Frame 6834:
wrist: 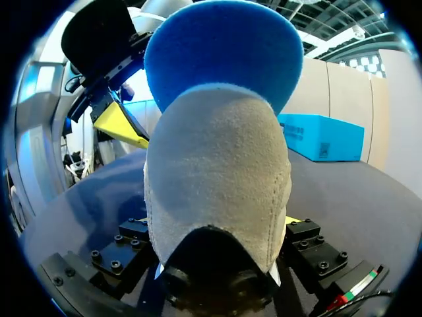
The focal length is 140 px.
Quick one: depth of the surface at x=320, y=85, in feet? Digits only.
4.4

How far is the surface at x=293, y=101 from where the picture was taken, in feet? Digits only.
5.1

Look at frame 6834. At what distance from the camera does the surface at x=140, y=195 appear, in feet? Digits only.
0.6

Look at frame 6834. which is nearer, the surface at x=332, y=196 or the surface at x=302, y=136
surface at x=332, y=196

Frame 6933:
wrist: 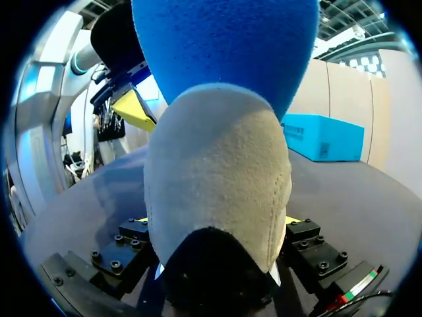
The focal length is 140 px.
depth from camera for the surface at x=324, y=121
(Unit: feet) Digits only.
1.0

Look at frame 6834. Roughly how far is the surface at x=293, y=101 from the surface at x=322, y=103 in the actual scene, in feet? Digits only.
1.5

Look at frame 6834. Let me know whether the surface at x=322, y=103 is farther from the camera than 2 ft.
yes

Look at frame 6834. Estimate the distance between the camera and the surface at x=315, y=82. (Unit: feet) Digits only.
4.4

